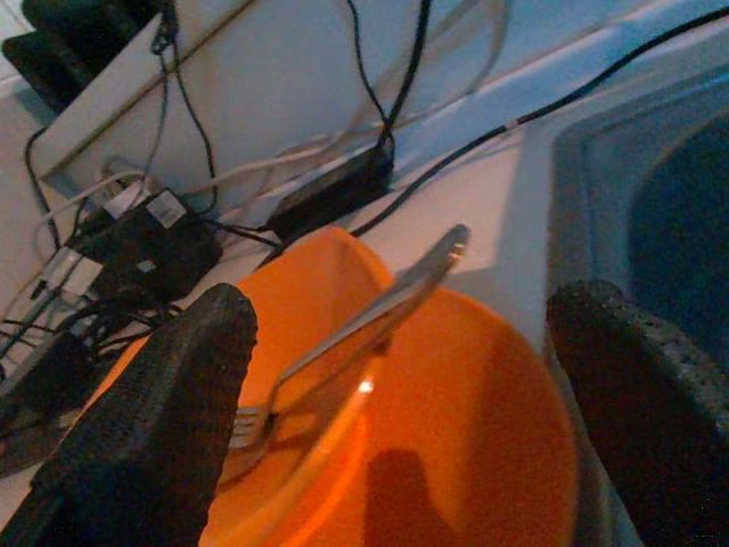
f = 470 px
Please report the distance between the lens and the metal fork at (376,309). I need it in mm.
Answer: That's 147mm.
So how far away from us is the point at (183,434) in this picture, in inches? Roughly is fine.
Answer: The depth is 3in.
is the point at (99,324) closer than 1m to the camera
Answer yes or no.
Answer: yes
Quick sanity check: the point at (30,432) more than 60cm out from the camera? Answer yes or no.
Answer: no
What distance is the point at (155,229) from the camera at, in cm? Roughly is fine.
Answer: Estimated at 51cm.
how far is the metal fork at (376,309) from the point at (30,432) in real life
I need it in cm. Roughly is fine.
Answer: I get 37cm.
